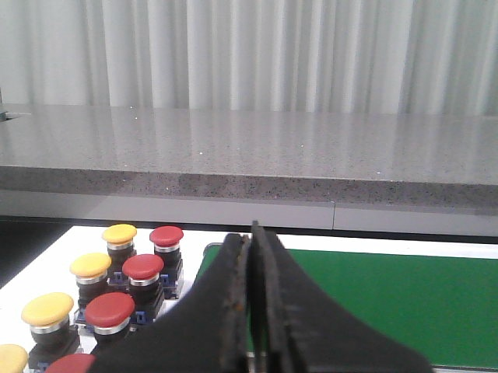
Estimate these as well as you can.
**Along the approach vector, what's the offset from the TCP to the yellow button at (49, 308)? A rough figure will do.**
16 cm ahead.

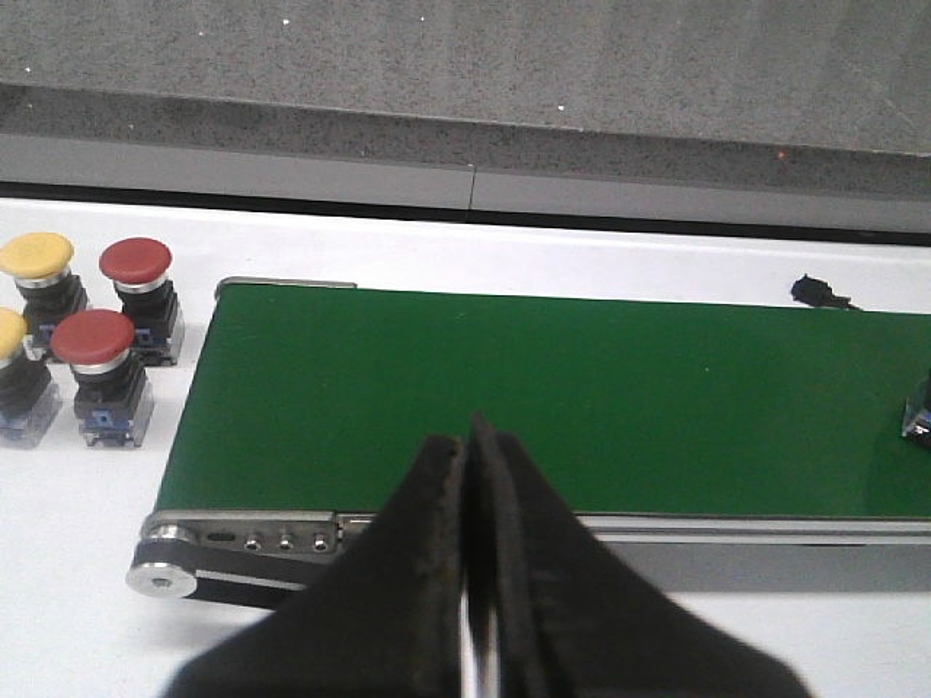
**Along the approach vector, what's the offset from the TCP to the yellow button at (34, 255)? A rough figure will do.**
30 cm ahead.

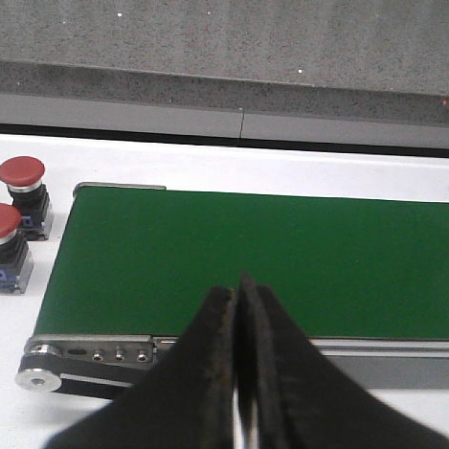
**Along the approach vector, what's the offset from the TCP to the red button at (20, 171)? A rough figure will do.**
30 cm ahead.

